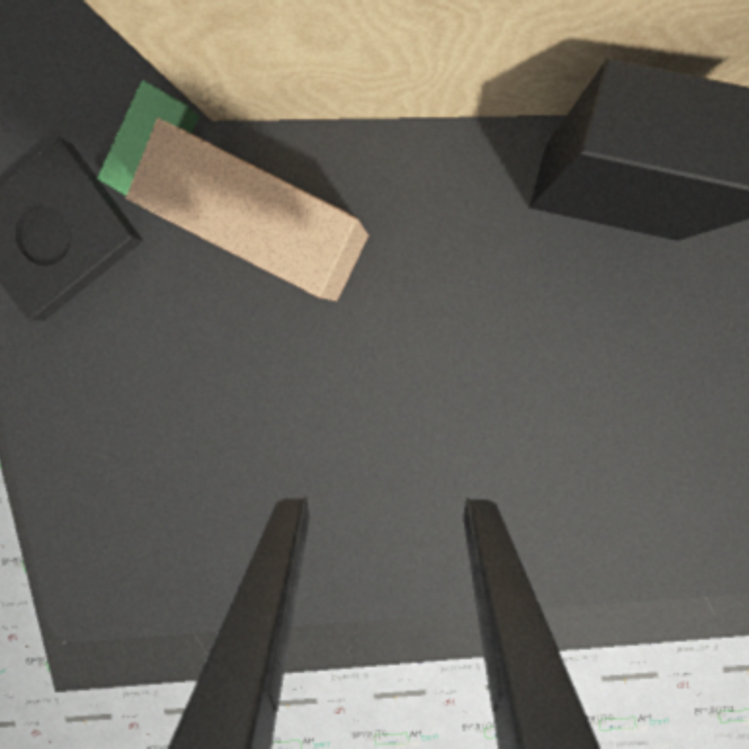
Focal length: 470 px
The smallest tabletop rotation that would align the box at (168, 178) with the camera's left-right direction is 27°.
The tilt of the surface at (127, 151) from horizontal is 0°.
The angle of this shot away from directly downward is 9°.
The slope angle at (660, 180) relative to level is 89°.
